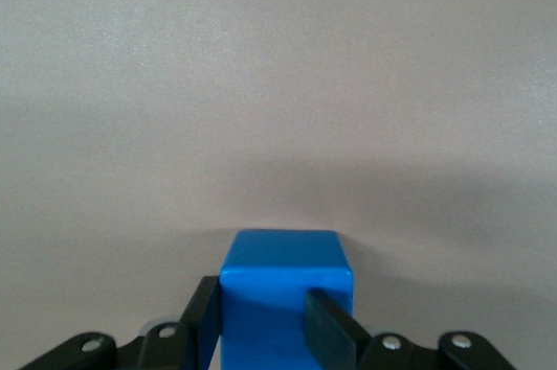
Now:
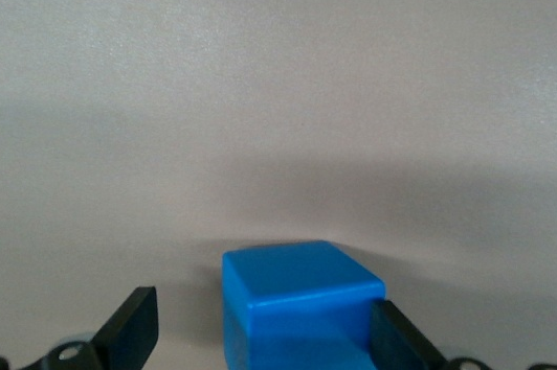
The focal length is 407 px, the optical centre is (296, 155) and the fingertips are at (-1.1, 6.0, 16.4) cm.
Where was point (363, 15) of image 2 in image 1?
[373, 19]
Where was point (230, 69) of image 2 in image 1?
[247, 69]
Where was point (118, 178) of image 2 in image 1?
[140, 171]
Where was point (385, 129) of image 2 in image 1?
[392, 126]
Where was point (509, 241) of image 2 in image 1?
[504, 235]
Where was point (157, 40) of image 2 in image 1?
[178, 40]
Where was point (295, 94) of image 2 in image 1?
[308, 93]
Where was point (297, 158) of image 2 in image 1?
[310, 153]
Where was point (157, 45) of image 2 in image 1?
[178, 45]
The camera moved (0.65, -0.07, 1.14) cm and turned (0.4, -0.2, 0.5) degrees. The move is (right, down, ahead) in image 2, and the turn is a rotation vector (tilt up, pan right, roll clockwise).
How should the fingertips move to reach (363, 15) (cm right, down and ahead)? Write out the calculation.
Match in image 1: (373, 19)
Lens distortion: small
With the camera's turn undone = (373, 19) rotated by (-0.4, 0.2, -0.5) degrees = (373, 21)
Disparity in x = 373 - 363 = 10 px
Pixels from centre = 373 - 296 = 77 px
Depth = (focal length * move right - pixels from centre * move ahead) / disparity = (407 * 0.65 - 77 * 1.14) / 10 = (264.55 - 87.78) / 10 = 176.77 / 10 = 17.7 cm
Right of the camera = (x - centre x) * depth / focal length = (363 - 296) * 17.7 / 407 = 2.9 cm
Down from the camera = (y - centre y) * depth / focal length = (15 - 155) * 17.7 / 407 = -6.1 cm
Offset = (right, down, depth) - fingertips = (2.9, -6.1, 17.7) - (-1.1, 6.0, 16.4) = (4.0, -12.1, 1.3) cm
Between the fingers? no
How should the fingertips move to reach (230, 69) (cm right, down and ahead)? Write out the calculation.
Match in image 1: (247, 69)
Lens distortion: small
With the camera's turn undone = (247, 69) rotated by (-0.4, 0.2, -0.5) degrees = (248, 72)
Disparity in x = 248 - 230 = 18 px
Pixels from centre = 248 - 296 = -48 px
Depth = (focal length * move right - pixels from centre * move ahead) / disparity = (407 * 0.65 - (-48) * 1.14) / 18 = (264.55 - (-54.72)) / 18 = 319.27 / 18 = 17.7 cm
Right of the camera = (x - centre x) * depth / focal length = (230 - 296) * 17.7 / 407 = -2.9 cm
Down from the camera = (y - centre y) * depth / focal length = (69 - 155) * 17.7 / 407 = -3.7 cm
Offset = (right, down, depth) - fingertips = (-2.9, -3.7, 17.7) - (-1.1, 6.0, 16.4) = (-1.8, -9.7, 1.3) cm
Between the fingers? no
